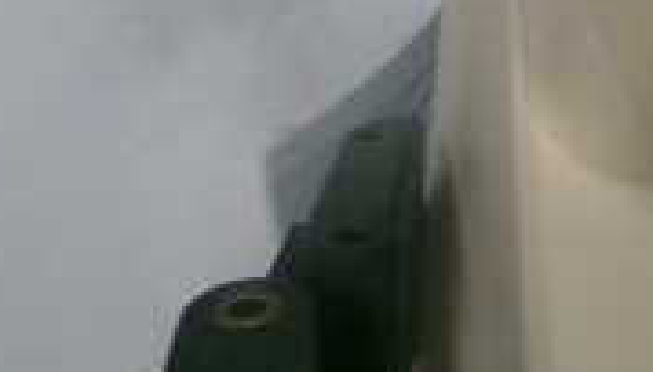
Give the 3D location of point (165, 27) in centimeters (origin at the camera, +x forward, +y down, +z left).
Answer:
(21.4, -4.1, 4.0)

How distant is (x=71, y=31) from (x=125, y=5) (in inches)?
0.61

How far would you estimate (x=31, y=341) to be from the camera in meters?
0.19

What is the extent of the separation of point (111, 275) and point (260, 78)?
0.06 metres

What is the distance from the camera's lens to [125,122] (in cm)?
20.7

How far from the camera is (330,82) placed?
7.69 inches

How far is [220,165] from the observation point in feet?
0.64

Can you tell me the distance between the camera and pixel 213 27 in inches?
8.28

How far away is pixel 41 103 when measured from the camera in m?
0.22

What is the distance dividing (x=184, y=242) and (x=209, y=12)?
0.06 m

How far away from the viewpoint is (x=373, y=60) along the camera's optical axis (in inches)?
7.64

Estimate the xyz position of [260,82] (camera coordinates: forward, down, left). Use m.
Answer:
(0.201, -0.026, 0.015)

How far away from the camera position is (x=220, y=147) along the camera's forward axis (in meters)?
0.20

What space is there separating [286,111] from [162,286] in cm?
4.9

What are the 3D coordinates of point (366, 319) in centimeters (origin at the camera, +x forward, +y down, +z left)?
(7.6, 1.3, -0.4)

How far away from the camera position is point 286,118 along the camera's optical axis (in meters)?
0.20
